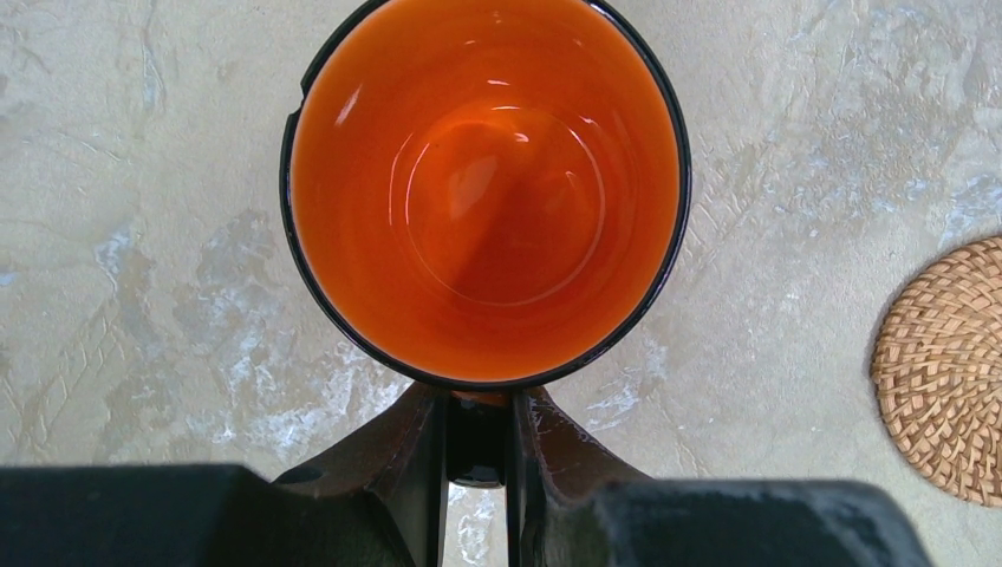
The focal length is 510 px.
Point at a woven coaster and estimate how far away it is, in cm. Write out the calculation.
Pixel: (947, 367)
Endpoints: (935, 261), (935, 486)
Size in the image = 486 - 261 = 225 px
Real size: about 8.7 cm
Depth = focal length * real size / size in the image = 510 * 8.7 / 225 = 19.7 cm
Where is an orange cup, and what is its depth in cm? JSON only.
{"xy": [485, 177], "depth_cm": 15.4}
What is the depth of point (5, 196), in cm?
20.4
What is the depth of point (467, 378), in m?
0.106
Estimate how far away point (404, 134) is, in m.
0.137
